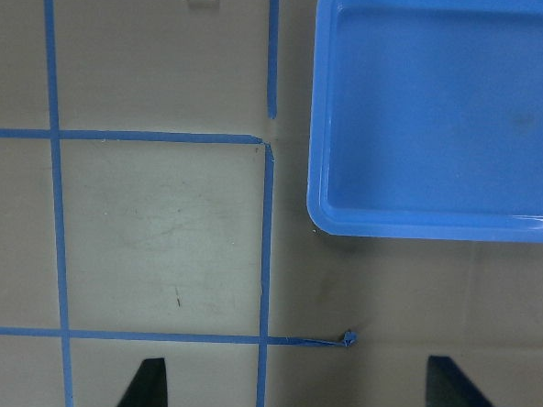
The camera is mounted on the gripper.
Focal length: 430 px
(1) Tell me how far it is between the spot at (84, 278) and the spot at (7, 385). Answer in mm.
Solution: ~180 mm
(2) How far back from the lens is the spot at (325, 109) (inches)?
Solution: ~17.4 in
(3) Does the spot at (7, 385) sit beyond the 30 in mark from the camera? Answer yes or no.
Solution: No
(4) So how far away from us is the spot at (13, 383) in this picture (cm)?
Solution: ~52.7 cm
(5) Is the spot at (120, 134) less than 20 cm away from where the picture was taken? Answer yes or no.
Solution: No
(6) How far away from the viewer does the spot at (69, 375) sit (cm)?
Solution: ~52.5 cm
